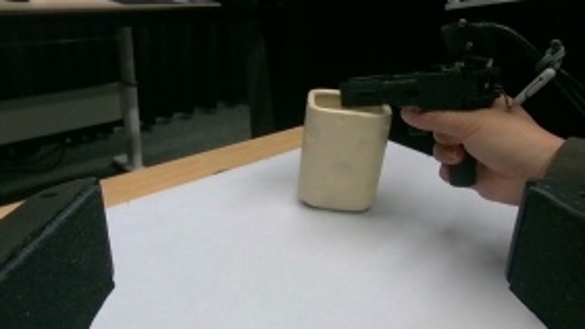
(1) How far does the cup located at <346, 130> lie from the point of view of this shot? No need to be exact.
Solution: That's 0.43 m.
(2) Before I pick it up, is the cup located at <346, 130> wider than 0.05 m?
Solution: yep
